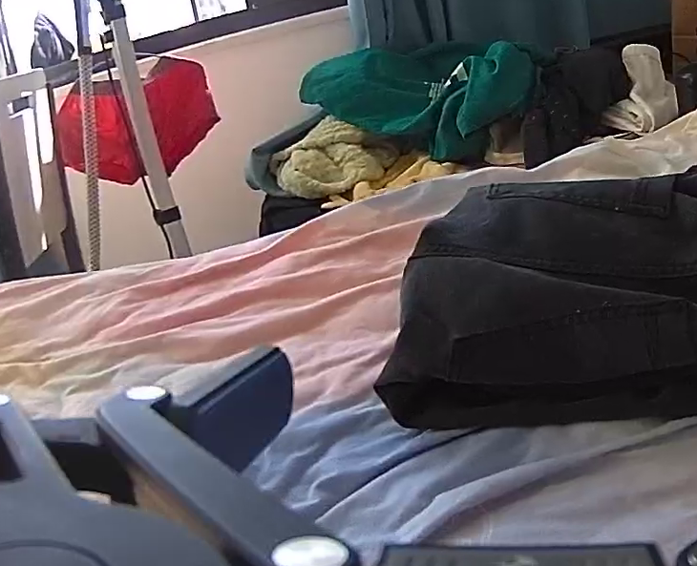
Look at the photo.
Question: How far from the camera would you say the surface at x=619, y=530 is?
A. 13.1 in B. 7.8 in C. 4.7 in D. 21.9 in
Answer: A.

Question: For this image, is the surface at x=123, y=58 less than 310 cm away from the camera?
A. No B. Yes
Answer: B.

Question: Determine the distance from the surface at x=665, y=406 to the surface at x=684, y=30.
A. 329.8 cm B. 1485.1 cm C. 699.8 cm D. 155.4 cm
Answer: D.

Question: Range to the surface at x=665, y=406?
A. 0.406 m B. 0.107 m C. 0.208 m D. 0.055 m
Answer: A.

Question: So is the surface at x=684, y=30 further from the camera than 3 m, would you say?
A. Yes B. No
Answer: B.

